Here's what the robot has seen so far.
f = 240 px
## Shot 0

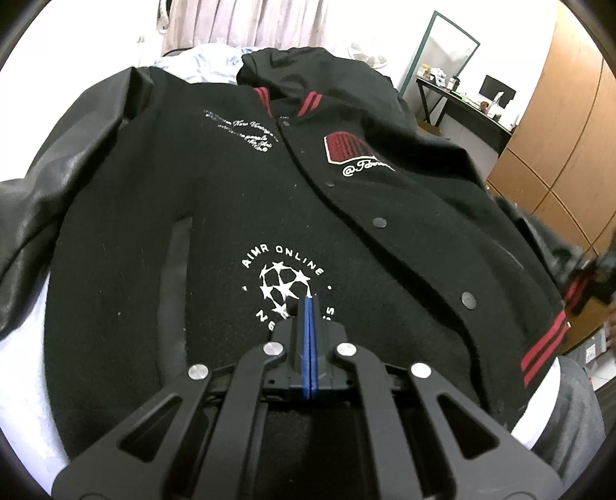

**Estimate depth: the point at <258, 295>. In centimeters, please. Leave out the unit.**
11.8

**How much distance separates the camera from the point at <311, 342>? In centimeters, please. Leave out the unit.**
9.0

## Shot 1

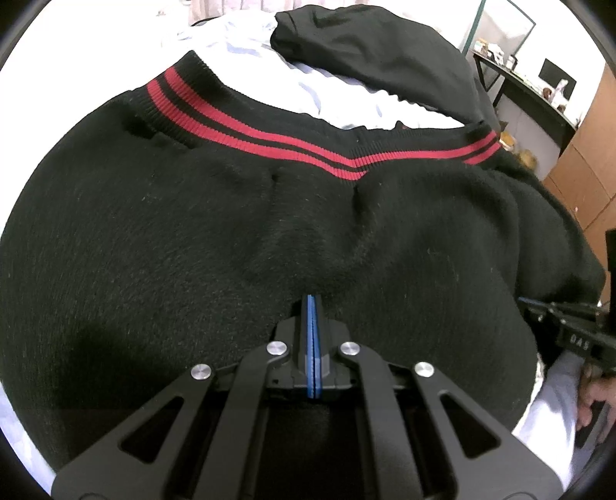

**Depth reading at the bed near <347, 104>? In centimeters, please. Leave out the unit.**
29.0

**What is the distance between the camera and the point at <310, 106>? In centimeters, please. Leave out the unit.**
27.0

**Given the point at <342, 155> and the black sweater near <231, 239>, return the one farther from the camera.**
point at <342, 155>

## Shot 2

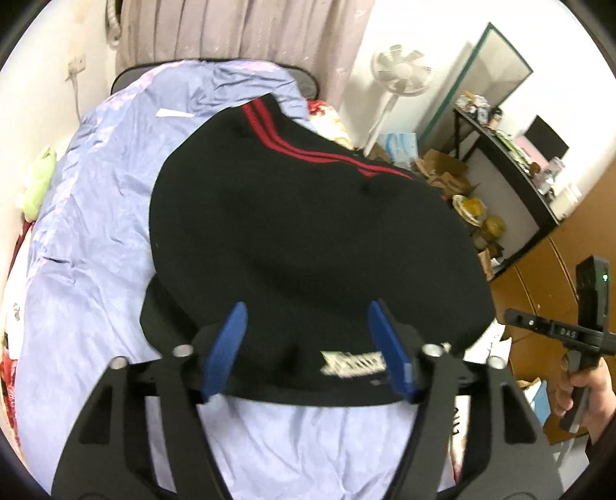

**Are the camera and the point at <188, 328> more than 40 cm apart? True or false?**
False.

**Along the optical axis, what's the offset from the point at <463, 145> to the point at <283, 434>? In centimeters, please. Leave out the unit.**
-127.8

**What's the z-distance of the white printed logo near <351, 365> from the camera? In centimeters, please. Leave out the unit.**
18.7

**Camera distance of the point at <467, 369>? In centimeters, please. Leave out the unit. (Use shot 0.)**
11.2

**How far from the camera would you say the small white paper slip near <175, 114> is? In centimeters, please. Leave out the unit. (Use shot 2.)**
58.7

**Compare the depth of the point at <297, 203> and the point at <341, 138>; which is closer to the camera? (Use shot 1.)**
point at <297, 203>

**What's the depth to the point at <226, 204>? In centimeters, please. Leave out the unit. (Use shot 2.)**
18.3

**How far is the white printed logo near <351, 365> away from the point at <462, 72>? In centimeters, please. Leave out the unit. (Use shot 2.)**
169.7

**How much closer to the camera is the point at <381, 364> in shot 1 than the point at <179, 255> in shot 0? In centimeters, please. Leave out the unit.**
6.3

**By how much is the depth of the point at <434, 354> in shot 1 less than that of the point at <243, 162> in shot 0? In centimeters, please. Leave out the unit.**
10.7

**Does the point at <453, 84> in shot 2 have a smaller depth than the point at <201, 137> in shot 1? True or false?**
False.

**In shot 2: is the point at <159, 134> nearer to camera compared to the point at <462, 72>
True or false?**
True.

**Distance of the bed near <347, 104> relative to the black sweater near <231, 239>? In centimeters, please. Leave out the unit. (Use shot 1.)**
27.9

